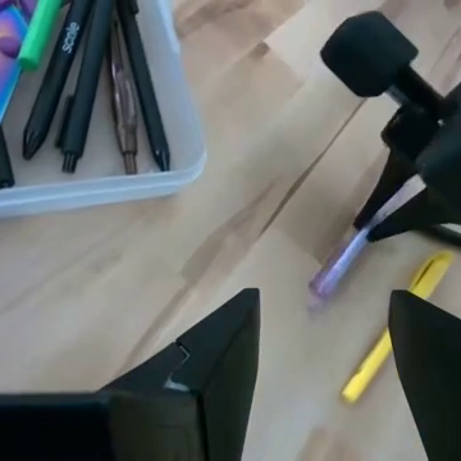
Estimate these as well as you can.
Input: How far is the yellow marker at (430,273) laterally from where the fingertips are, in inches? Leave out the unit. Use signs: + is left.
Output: -3.6
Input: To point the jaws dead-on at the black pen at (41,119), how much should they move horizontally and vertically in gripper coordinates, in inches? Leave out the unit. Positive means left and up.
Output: +5.2, +1.5
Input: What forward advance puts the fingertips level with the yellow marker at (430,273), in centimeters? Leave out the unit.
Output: 17.1
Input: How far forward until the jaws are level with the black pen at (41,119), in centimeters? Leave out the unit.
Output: 11.5
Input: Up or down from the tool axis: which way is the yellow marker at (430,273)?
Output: down
